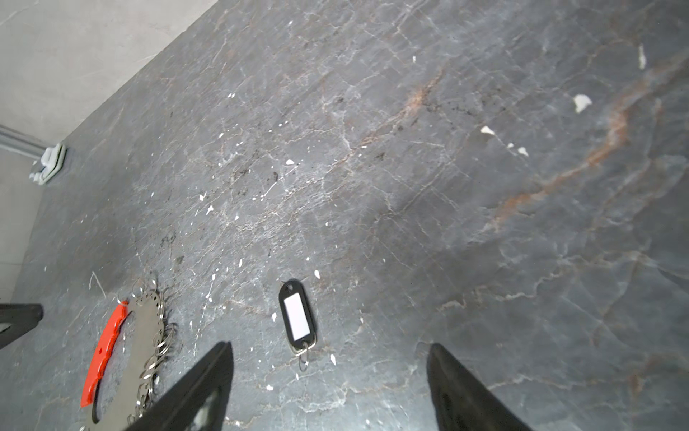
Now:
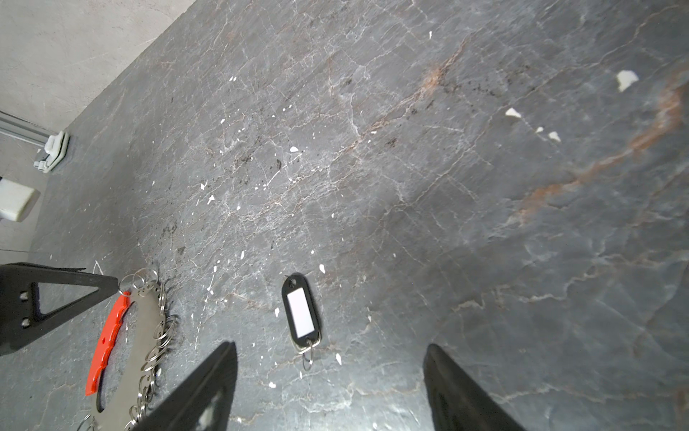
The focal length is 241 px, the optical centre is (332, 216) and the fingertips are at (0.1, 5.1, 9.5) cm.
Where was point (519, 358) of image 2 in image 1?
[497, 352]
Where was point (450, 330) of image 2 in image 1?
[435, 329]
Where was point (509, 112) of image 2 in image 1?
[483, 129]
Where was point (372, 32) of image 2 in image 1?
[362, 56]
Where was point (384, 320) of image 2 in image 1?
[375, 321]
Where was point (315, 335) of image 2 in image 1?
[311, 337]
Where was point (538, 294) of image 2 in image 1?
[512, 293]
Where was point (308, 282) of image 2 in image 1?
[304, 287]
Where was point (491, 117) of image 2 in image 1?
[468, 134]
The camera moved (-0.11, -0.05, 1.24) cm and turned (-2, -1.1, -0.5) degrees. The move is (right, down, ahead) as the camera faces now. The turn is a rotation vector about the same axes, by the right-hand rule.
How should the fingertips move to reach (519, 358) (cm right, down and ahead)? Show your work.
Match in image 1: (497, 352)
Lens distortion: small
Corrected for the turn = (497, 352) rotated by (2, 1.1, 0.5) degrees = (499, 344)
Parallax in x = 499 - 519 = -20 px
Pixels from centre = 499 - 332 = 167 px
Depth = (focal length * move right - pixels from centre * move ahead) / parallax = (241 * (-0.11) - 167 * 1.24) / (-20) = (-26.51 - 207.08) / (-20) = -233.59 / (-20) = 11.7 cm
Right of the camera ≈ 9.1 cm
Down from the camera ≈ 6.5 cm
Offset = (right, down, depth) - fingertips = (9.1, 6.5, 11.7) - (0.1, 5.1, 9.5) = (9.0, 1.4, 2.2) cm
Between the fingers? no
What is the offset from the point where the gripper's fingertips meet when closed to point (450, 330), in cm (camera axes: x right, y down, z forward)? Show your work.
Match in image 1: (435, 329)
Lens distortion: small
Corrected for the turn = (435, 329) rotated by (2, 1.1, 0.5) degrees = (438, 321)
Parallax in x = 438 - 450 = -12 px
Pixels from centre = 438 - 332 = 106 px
Depth = (focal length * move right - pixels from centre * move ahead) / parallax = (241 * (-0.11) - 106 * 1.24) / (-12) = (-26.51 - 131.44) / (-12) = -157.95 / (-12) = 13.2 cm
Right of the camera ≈ 6.5 cm
Down from the camera ≈ 5.9 cm
Offset = (right, down, depth) - fingertips = (6.5, 5.9, 13.2) - (0.1, 5.1, 9.5) = (6.4, 0.8, 3.7) cm
Between the fingers? no
